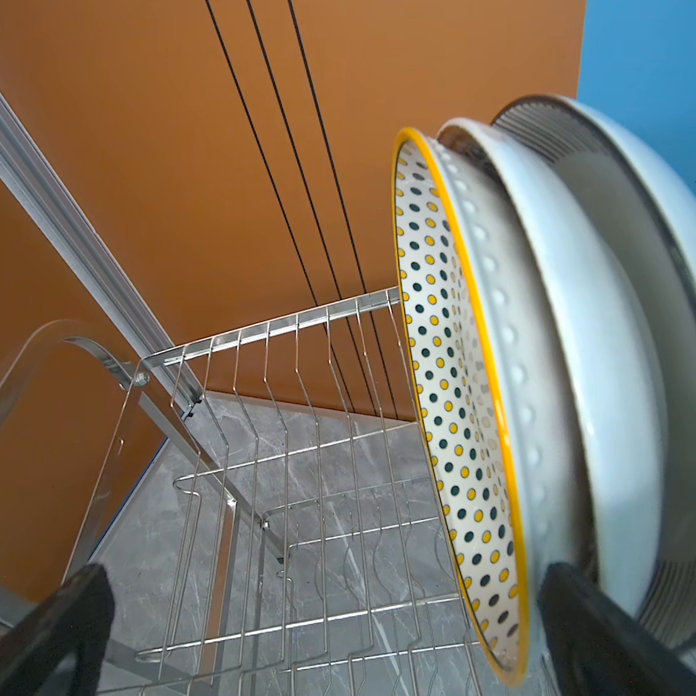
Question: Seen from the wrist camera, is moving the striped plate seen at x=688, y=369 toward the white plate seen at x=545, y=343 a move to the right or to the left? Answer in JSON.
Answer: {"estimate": "left"}

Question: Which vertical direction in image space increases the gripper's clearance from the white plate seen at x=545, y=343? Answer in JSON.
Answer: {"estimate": "down"}

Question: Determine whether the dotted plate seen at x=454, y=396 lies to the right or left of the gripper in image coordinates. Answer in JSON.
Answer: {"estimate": "right"}

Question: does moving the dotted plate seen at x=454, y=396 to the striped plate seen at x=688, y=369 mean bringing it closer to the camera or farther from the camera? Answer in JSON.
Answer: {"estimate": "closer"}

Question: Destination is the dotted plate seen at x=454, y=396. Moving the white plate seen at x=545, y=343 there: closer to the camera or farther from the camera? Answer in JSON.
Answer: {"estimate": "farther"}

